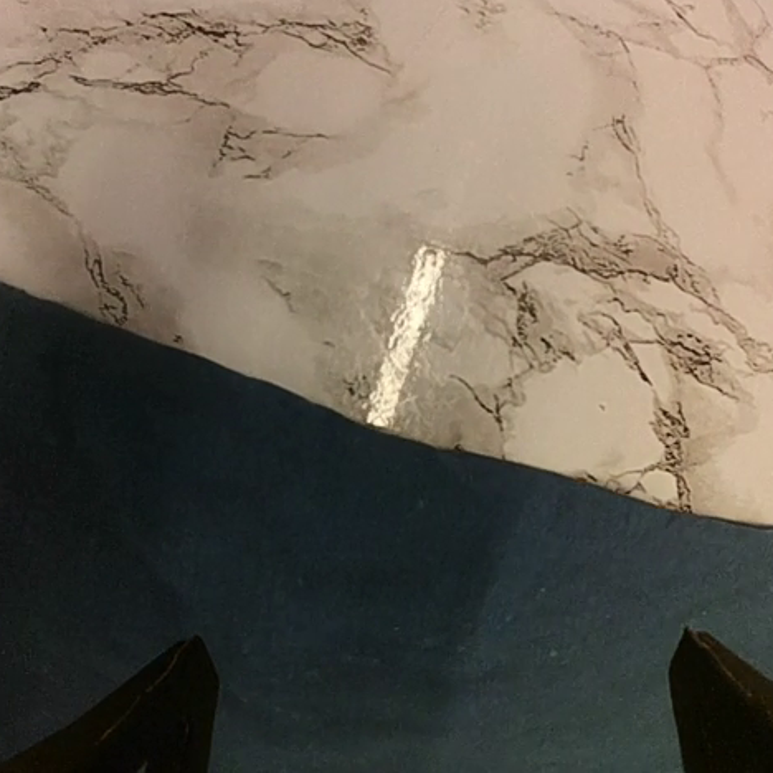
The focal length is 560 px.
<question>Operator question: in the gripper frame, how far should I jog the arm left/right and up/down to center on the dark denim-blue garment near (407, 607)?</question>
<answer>left 1.0 centimeters, down 3.4 centimeters</answer>
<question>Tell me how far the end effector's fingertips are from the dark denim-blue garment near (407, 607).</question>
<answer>6.1 centimeters</answer>
